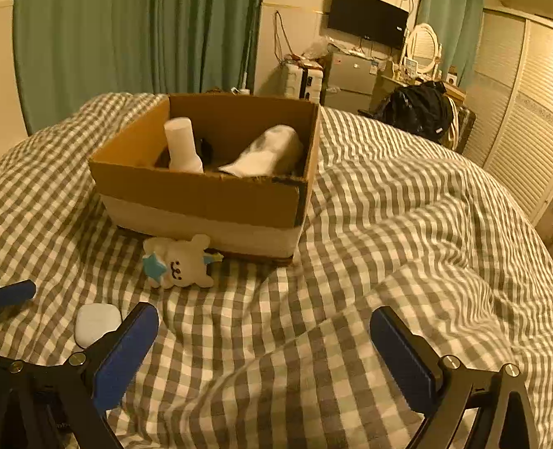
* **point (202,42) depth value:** 175.4 centimetres
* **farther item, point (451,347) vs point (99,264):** Point (99,264)
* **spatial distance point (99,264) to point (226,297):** 15.7 centimetres
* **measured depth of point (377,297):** 16.6 centimetres
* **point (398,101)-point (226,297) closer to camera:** Point (226,297)
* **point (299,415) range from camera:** 10.8 centimetres
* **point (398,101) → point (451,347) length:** 143.1 centimetres
